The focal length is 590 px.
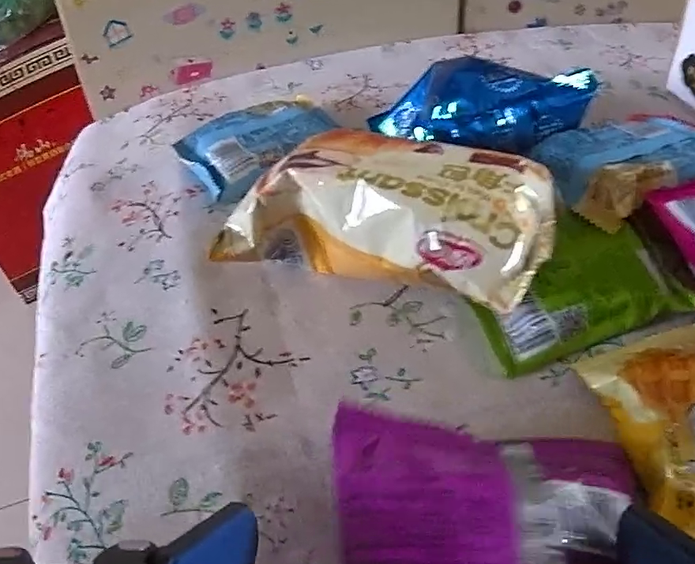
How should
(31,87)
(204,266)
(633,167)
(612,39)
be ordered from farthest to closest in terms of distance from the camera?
(31,87) → (612,39) → (204,266) → (633,167)

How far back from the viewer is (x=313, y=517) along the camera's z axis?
0.539ft

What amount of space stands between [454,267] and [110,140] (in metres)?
0.271

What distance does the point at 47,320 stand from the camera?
240mm

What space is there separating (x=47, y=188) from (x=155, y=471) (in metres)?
0.497

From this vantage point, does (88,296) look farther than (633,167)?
Yes

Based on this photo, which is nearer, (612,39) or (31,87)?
(612,39)

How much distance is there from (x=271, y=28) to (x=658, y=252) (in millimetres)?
284

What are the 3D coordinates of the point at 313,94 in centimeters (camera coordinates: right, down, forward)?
(-2.4, -11.7, 35.5)

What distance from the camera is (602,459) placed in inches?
5.89

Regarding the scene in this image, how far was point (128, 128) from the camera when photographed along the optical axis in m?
0.353

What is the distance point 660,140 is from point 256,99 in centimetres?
24.0

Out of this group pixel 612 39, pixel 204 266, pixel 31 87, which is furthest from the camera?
pixel 31 87

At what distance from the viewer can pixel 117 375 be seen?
0.694 ft

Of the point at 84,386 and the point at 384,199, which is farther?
the point at 84,386

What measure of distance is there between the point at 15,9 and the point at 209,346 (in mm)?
487

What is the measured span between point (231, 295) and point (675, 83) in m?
0.287

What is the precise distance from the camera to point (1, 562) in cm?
7.9

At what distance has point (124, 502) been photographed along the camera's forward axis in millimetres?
175

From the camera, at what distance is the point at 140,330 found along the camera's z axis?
225 mm

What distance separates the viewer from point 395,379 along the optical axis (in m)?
0.196

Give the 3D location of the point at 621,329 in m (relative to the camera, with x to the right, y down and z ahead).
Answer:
(0.097, 0.015, 0.193)

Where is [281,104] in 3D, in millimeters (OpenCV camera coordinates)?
(-38, -98, 313)
